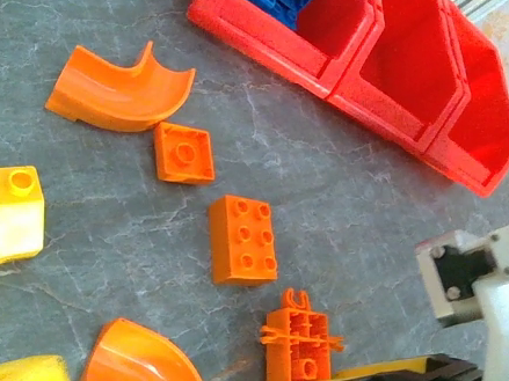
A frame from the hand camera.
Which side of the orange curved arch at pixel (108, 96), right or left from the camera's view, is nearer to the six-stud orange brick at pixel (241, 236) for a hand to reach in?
right

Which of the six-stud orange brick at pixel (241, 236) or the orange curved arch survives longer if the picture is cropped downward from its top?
the six-stud orange brick

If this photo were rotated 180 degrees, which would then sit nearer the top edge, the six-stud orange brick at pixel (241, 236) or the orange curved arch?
the six-stud orange brick

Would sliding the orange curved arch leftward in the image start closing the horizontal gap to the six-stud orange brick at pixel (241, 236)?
no

